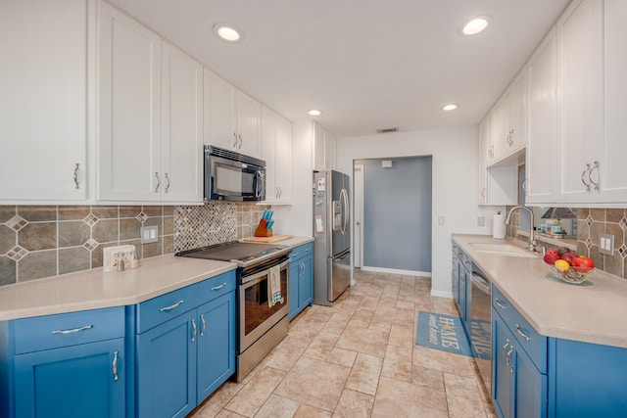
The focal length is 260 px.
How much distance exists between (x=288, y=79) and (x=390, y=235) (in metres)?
3.47

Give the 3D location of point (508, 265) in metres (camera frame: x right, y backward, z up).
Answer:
(1.39, -1.85, -0.41)

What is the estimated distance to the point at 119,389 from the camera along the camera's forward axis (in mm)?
1215

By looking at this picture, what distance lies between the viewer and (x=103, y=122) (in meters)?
1.42

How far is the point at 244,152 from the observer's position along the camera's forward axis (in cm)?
258

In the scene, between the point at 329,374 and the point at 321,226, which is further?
the point at 321,226

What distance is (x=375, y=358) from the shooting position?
7.38 ft

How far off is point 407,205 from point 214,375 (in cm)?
398

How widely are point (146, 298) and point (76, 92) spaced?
1113 millimetres

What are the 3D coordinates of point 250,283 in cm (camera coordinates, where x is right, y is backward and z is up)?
(-49, -202, -58)

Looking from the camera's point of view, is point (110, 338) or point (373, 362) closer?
point (110, 338)

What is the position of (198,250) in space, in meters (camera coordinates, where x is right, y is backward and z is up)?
(-1.04, -2.34, -0.37)

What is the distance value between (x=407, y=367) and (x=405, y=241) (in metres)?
2.87

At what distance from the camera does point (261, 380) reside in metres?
1.97

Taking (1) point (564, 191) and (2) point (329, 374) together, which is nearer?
(1) point (564, 191)

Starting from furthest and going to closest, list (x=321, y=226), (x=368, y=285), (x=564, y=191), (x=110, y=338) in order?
(x=368, y=285) > (x=321, y=226) > (x=564, y=191) > (x=110, y=338)

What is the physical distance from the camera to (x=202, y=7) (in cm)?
146

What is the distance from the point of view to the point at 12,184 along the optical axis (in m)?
1.16

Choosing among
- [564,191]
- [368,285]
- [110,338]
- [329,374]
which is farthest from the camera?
[368,285]

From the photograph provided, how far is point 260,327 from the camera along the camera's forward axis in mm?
2154

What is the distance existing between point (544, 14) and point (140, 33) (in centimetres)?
238

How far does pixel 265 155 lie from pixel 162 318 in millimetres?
1982

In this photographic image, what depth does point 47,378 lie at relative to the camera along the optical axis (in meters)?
1.09
